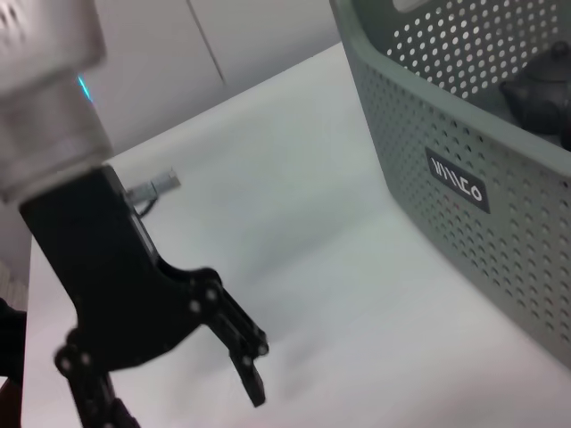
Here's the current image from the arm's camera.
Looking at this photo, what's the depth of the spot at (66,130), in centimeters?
about 25 cm
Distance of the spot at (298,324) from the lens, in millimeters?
about 399 mm
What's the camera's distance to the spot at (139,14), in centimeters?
about 70 cm
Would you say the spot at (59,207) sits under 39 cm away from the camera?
yes
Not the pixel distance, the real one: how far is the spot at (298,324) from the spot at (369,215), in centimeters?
about 12 cm
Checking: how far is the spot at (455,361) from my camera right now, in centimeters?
about 33 cm
